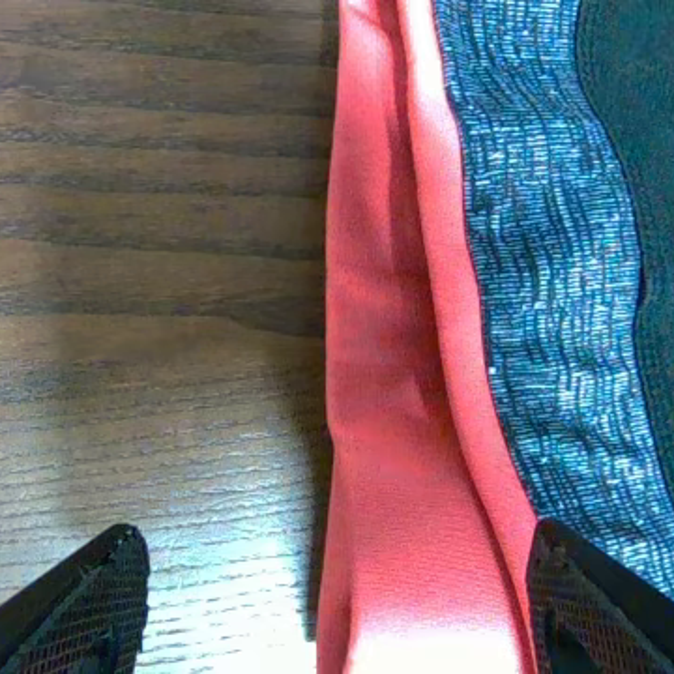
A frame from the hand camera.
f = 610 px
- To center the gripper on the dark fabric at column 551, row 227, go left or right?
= right
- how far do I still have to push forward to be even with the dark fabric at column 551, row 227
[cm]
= 6.5
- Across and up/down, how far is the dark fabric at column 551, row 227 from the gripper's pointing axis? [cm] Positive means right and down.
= (5.2, -3.4)
